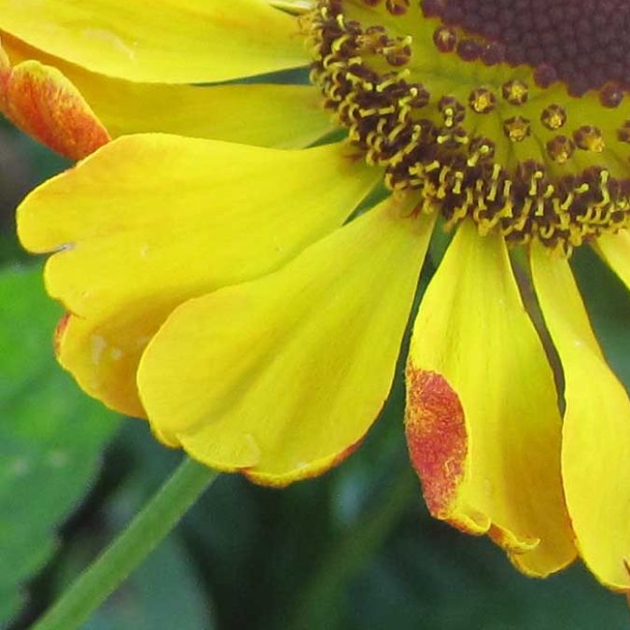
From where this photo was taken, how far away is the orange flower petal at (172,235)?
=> 103 mm
